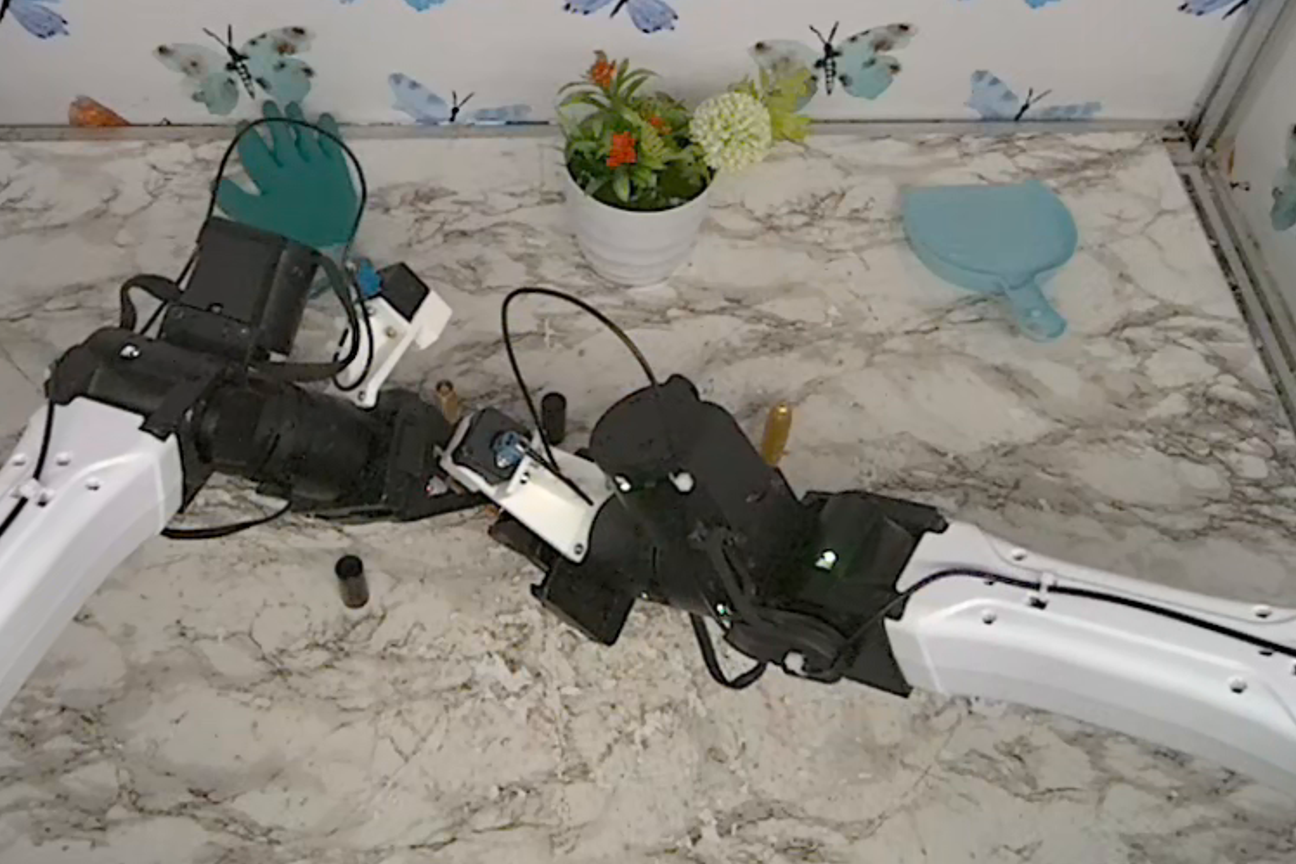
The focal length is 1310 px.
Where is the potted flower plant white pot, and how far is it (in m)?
(641, 163), 1.005 m
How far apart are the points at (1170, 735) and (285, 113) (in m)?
0.92
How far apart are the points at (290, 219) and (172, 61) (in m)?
0.19
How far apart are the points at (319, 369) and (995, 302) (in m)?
0.63
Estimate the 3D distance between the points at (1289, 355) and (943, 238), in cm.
31.1
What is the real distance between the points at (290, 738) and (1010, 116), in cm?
87.7
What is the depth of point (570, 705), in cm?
89.1
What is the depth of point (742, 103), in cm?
101.2
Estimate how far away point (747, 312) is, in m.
1.10
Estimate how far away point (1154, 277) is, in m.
1.13
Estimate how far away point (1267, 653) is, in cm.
47.7
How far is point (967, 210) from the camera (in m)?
1.18
